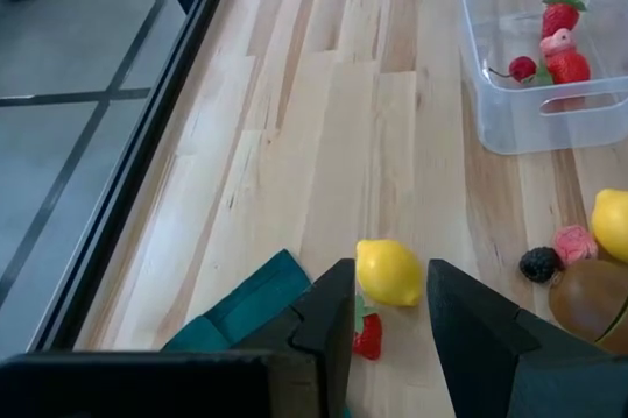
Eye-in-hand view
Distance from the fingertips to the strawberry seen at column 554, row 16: 357 millimetres.
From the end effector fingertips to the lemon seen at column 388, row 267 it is 153 millimetres.
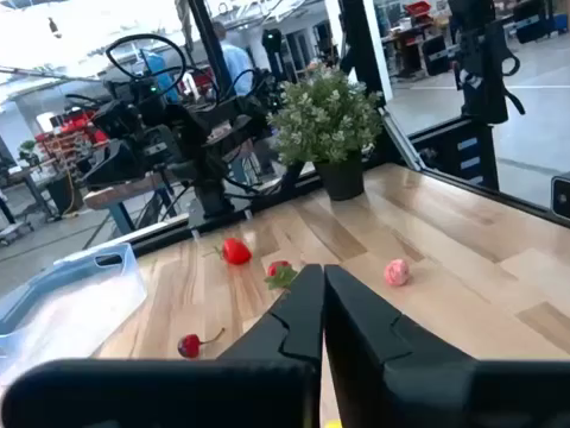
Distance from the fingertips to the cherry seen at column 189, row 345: 331 millimetres.
